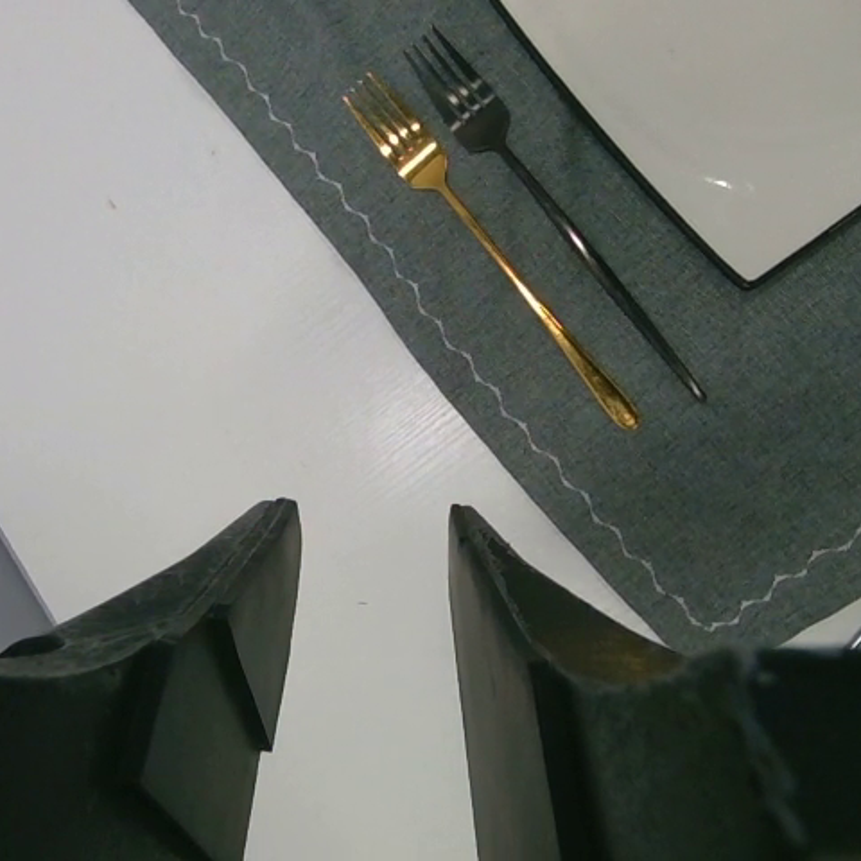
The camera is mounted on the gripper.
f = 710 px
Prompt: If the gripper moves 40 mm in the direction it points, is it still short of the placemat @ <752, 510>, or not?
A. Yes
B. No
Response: A

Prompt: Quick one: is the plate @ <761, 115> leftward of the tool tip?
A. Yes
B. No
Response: B

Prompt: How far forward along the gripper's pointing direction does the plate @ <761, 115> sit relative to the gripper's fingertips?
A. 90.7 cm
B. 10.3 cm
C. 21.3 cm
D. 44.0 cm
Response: C

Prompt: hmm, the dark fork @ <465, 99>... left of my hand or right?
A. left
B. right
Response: B

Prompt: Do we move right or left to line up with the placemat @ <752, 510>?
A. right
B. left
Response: A

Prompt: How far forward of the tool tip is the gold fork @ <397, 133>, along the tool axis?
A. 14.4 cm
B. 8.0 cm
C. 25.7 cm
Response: C

